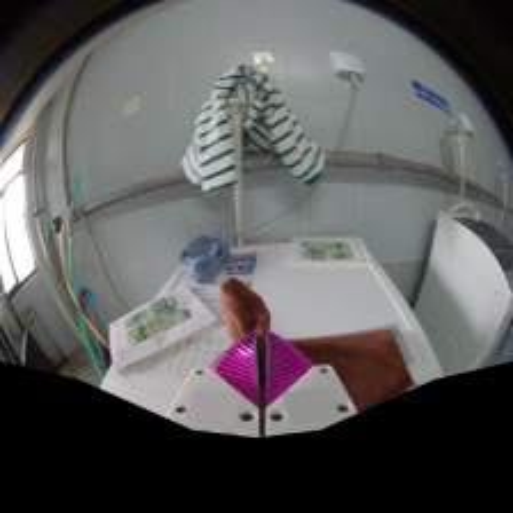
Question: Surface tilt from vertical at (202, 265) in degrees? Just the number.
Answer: 52

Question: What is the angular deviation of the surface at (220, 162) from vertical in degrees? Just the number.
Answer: 5

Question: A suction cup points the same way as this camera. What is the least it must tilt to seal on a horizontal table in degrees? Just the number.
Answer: 63

